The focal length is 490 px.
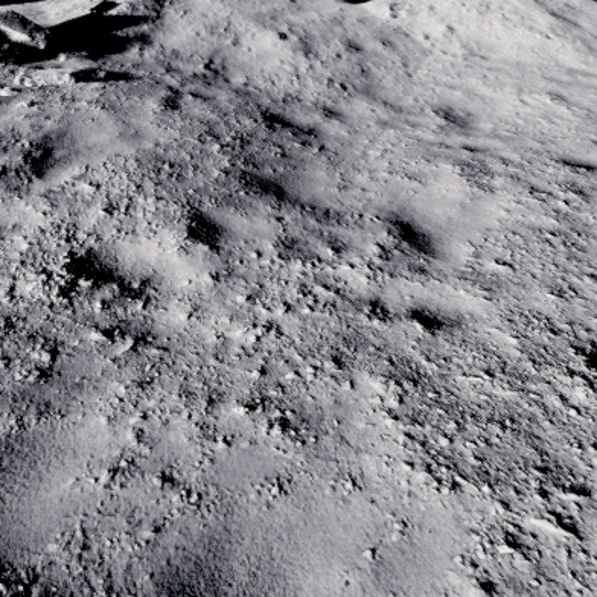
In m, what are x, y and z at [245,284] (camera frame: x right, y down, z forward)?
(-0.41, -0.10, 4.15)

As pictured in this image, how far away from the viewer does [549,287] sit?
12.6 feet

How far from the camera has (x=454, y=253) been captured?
4407 mm

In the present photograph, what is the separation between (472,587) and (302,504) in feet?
2.83

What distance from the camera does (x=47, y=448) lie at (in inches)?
108

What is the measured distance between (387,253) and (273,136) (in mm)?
3264

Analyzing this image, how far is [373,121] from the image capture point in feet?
26.2

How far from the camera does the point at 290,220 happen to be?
511cm

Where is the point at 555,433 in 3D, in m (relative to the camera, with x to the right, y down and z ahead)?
(1.48, 0.78, 2.57)

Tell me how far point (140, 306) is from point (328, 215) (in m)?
2.21

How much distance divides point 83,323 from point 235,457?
1.81 meters

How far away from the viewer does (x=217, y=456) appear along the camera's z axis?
261cm

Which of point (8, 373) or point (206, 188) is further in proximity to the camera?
point (206, 188)

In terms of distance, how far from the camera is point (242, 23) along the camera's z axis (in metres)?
10.7

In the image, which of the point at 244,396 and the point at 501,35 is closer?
the point at 244,396

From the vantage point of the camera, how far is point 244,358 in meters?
3.37

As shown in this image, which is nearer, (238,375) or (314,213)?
(238,375)

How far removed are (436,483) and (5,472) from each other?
2.19m

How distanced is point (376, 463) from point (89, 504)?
1.43 metres

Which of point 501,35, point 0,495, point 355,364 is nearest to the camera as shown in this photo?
point 0,495

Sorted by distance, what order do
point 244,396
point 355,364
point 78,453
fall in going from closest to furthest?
point 78,453 < point 244,396 < point 355,364

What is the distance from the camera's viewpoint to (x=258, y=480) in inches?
96.4

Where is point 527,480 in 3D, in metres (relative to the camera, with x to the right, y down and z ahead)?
(1.19, 0.94, 2.30)
